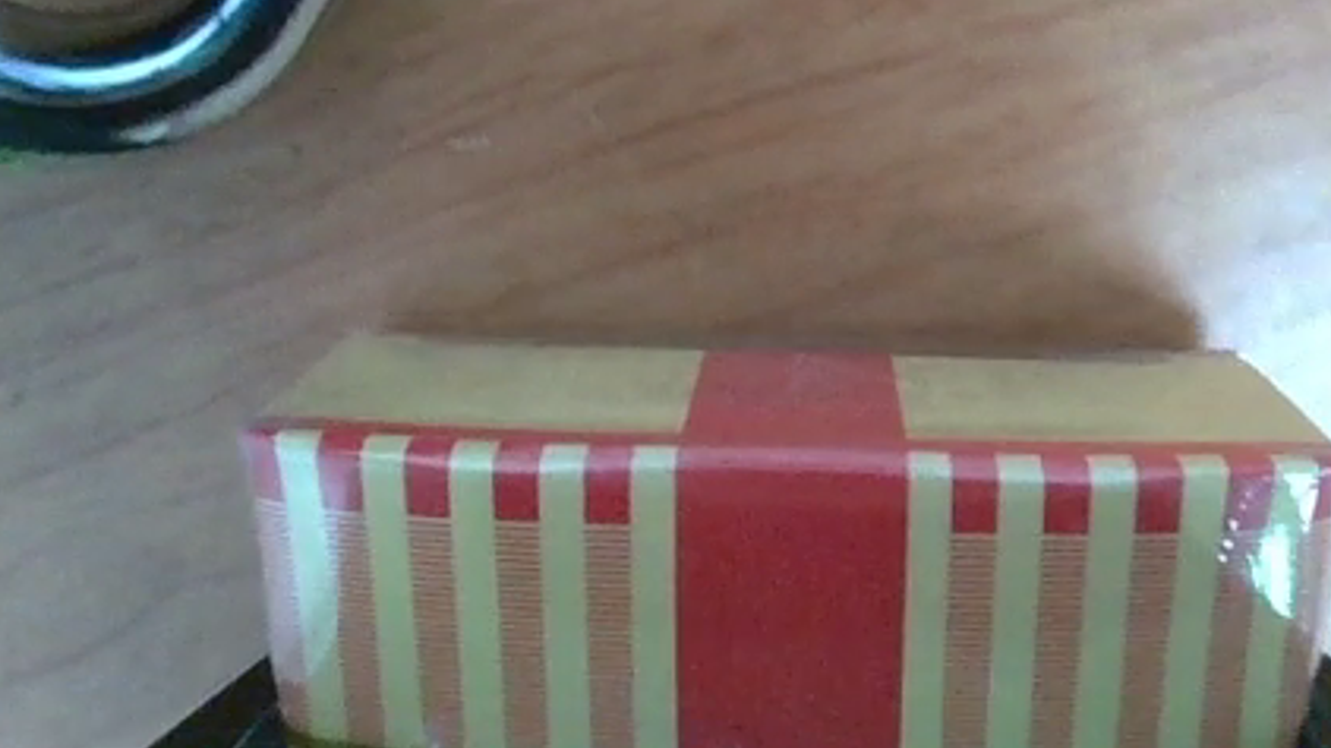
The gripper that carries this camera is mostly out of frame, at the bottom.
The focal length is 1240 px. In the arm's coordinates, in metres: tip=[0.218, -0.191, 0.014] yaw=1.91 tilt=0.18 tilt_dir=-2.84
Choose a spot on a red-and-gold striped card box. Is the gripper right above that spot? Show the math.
Red-and-gold striped card box: at (723, 689)
Going straight down, the gripper lands at: (789, 716)
Offset right in the image: about -0.004 m
Offset up in the image: about 0.016 m
Image right, in the arm's axes = (cos(yaw), sin(yaw)) = (cos(1.91), sin(1.91)) = (-0.333, 0.943)
Image up, in the arm's axes = (-sin(yaw), cos(yaw)) = (-0.943, -0.333)
Move = offset right * image right + offset up * image up = -0.004 * (-0.333, 0.943) + 0.016 * (-0.943, -0.333) = (-0.014, -0.009) m
Goal = tip + move = (0.218, -0.191) + (-0.014, -0.009) = (0.204, -0.200) m
Distance to move = sqrt((-0.014)^2 + (-0.009)^2) = 0.017 m
Lined up (within 0.02 m)? 0.017 < 0.02, so yes
